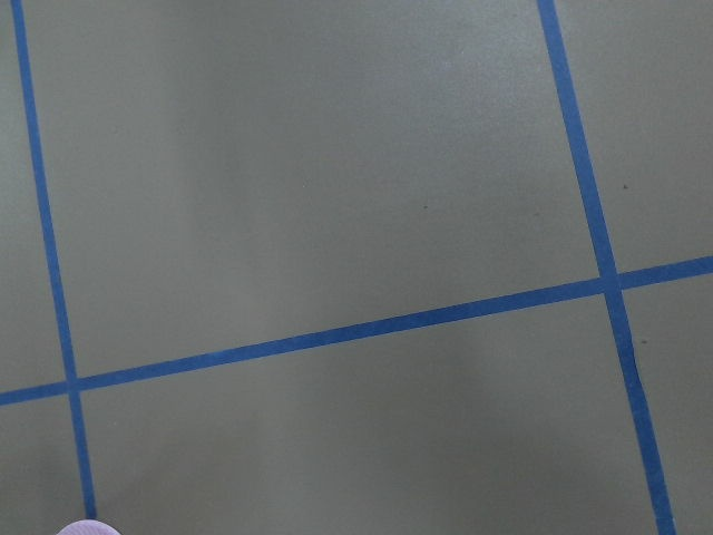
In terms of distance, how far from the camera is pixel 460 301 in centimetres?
33.9

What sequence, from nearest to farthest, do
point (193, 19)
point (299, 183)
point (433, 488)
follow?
1. point (433, 488)
2. point (299, 183)
3. point (193, 19)

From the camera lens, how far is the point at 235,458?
36.9 centimetres

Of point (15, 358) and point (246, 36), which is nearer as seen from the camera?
point (246, 36)

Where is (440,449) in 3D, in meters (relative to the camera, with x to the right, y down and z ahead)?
(0.055, 0.121, 0.338)

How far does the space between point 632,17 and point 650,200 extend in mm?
117

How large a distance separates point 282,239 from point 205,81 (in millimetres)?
135

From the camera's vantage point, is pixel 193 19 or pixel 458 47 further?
pixel 193 19

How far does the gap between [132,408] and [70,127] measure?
8.96 inches

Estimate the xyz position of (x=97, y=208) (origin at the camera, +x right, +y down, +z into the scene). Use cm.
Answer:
(-20.3, -4.5, 40.2)

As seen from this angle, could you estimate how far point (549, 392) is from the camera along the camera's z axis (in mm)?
325

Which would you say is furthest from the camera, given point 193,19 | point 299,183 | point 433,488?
point 193,19

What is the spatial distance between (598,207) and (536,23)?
0.127 m

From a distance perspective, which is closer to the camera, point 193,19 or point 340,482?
point 340,482

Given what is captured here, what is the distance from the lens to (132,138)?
398 millimetres

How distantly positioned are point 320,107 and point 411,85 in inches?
2.59

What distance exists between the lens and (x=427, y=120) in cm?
34.8

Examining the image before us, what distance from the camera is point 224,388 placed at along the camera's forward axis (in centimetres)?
37.3

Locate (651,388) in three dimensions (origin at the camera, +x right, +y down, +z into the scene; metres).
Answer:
(0.179, 0.075, 0.312)

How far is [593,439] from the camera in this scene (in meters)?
0.318

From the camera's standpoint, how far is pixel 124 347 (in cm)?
39.2

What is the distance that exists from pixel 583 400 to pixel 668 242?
0.110 m

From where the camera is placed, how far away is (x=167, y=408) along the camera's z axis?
38.2cm
